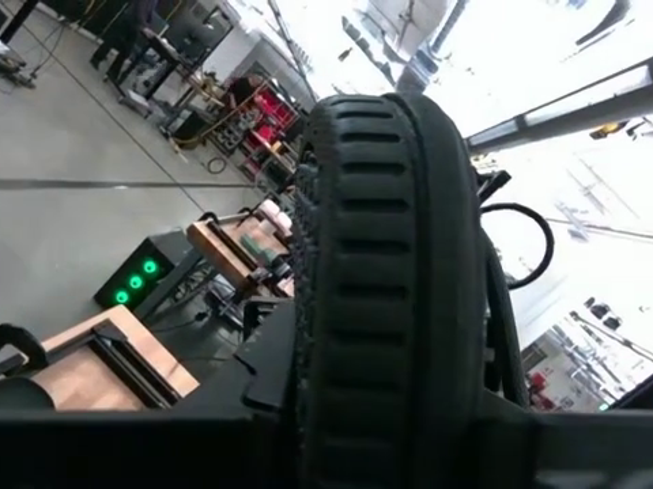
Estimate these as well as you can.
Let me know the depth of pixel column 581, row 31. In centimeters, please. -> 232.1 cm
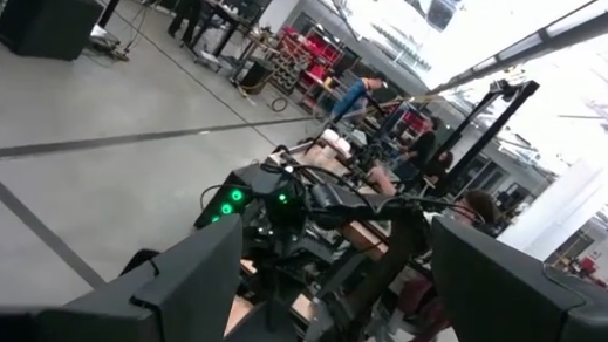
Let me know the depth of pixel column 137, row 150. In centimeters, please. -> 300.8 cm
